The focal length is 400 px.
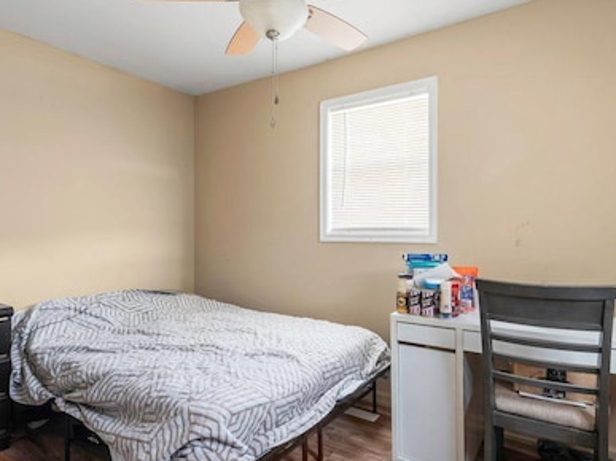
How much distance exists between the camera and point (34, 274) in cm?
288

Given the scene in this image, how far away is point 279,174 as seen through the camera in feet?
11.3

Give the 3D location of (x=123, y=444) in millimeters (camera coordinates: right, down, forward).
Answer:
(-742, 860, 1619)

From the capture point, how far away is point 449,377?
2000mm

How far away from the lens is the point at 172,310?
2981 millimetres

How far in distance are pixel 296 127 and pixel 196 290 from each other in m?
1.91

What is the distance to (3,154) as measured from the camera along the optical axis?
9.00ft

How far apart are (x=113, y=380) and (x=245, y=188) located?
215cm

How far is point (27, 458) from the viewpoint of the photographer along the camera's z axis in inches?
85.3

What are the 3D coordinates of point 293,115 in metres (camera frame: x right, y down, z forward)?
(-0.12, -0.96, 3.35)

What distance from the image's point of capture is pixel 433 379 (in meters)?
2.04

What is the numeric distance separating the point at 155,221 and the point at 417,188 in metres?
2.35

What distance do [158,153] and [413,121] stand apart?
2295mm

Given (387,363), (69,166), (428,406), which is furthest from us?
(69,166)

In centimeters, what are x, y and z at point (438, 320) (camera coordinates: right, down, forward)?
(66, 45, 204)

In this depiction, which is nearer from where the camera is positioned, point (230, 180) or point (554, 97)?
point (554, 97)

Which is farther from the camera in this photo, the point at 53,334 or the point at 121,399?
the point at 53,334

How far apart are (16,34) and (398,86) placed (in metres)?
2.67

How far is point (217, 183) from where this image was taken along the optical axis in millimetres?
3869

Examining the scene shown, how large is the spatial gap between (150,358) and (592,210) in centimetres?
246

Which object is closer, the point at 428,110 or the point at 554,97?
the point at 554,97

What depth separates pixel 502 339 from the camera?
67.6 inches

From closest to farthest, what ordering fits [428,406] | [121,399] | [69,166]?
[121,399] → [428,406] → [69,166]
